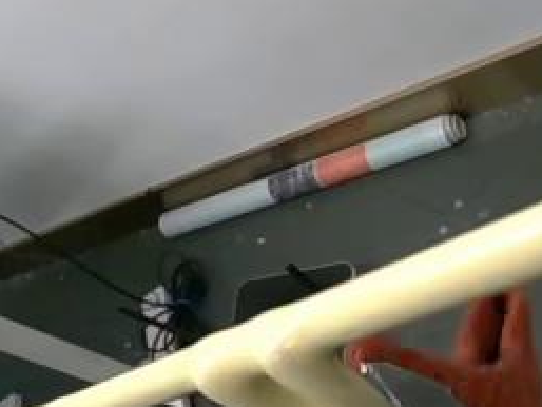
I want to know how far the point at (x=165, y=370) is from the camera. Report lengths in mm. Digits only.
78
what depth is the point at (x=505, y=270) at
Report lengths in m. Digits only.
0.064
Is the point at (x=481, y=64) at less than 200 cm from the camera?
yep
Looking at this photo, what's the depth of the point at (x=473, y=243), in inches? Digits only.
2.5
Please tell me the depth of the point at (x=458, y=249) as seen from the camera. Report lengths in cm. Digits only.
6.4
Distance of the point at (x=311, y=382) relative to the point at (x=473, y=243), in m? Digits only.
0.019
